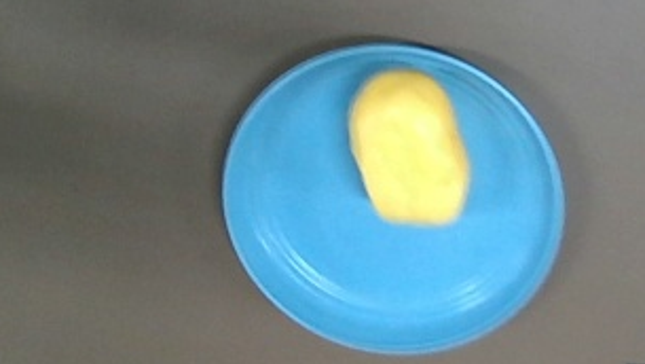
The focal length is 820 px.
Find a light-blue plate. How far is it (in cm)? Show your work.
Position in the image: (371, 282)
Edges: (225, 198), (563, 198)
Span in the image = 563 - 225 = 338 px
Real span ≈ 19.8 cm
Distance from the camera = focal length · real span / span in the image = 820 · 19.8 / 338 = 48.0 cm
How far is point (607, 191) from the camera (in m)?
0.49
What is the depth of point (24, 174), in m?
0.51
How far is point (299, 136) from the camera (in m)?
0.48
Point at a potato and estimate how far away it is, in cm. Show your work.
Position in the image: (407, 144)
Edges: (386, 73), (431, 225)
Span in the image = √((431 - 386)² + (225 - 73)²) = 159 px
Real span ≈ 8.7 cm
Distance from the camera = focal length · real span / span in the image = 820 · 8.7 / 159 = 44.9 cm
